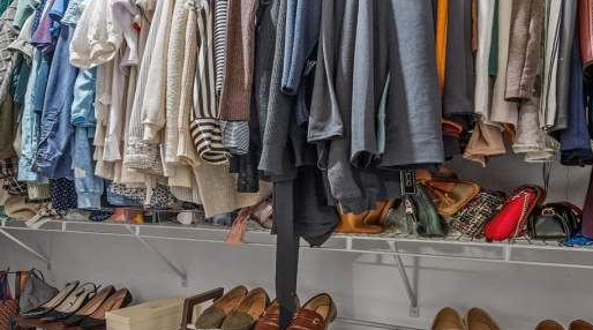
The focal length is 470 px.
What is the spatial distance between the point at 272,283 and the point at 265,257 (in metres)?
0.11

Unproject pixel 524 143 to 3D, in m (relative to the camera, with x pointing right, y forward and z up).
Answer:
(0.44, 1.01, 0.04)

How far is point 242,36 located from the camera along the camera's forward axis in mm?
1151

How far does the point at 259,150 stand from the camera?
119 centimetres

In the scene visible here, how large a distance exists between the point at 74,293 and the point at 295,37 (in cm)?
179

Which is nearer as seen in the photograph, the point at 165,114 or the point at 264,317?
the point at 165,114

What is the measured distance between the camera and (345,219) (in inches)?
56.9

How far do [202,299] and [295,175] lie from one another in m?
0.89

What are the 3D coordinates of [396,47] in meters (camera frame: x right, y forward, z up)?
(0.19, 0.99, 0.23)

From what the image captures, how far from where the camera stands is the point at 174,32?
125 centimetres

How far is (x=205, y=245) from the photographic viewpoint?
2.07 meters

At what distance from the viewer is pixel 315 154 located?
3.64 feet

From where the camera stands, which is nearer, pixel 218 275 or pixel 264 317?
pixel 264 317

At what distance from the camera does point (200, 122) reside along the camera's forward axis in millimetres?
1178

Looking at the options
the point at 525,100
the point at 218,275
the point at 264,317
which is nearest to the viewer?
the point at 525,100

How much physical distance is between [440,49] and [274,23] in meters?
0.39

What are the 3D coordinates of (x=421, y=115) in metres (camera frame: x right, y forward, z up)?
(0.23, 0.95, 0.09)

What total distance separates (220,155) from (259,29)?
0.32 metres

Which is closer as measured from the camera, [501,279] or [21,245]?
[501,279]

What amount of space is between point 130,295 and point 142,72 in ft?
4.19

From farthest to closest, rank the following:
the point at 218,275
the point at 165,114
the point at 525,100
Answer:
the point at 218,275 > the point at 165,114 > the point at 525,100

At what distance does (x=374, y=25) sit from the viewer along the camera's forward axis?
102 centimetres

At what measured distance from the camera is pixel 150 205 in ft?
4.94
